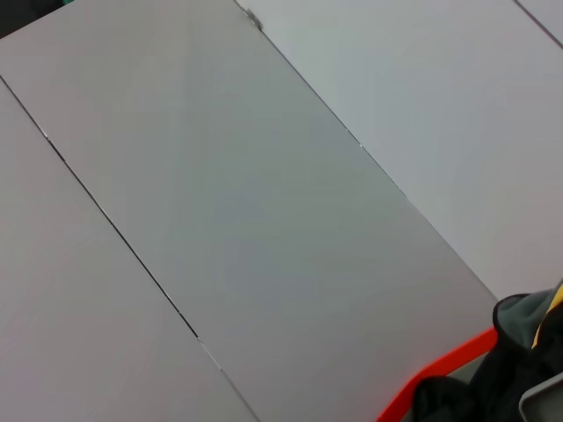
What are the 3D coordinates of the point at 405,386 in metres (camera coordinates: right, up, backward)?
(0.164, -0.242, -0.746)

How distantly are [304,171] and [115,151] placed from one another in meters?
0.306

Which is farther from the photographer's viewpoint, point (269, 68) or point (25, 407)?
point (269, 68)

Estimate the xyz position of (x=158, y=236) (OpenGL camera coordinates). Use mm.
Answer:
(-196, -37, -812)

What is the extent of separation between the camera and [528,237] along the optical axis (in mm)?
677

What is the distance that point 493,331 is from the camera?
2.312 feet

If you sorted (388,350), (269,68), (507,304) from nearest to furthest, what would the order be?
(507,304), (388,350), (269,68)

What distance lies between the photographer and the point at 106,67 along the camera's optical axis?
915 mm

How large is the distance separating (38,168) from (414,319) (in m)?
0.622

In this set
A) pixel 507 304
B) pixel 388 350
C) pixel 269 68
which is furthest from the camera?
pixel 269 68

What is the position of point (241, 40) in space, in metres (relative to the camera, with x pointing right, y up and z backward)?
(-0.082, 0.309, -0.954)

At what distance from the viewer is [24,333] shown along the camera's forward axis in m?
0.748

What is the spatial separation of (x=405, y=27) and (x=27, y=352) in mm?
659

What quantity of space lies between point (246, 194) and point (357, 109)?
0.726 ft

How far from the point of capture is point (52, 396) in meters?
0.722

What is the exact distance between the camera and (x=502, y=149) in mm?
632

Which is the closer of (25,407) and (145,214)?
(25,407)

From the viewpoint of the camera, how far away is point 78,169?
84.4 centimetres

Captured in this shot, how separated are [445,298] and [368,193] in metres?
0.199

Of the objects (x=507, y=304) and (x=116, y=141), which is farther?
(x=116, y=141)

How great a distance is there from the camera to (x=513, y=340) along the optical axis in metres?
0.631

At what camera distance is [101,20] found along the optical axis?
0.949 metres

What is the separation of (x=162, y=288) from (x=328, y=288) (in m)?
0.246
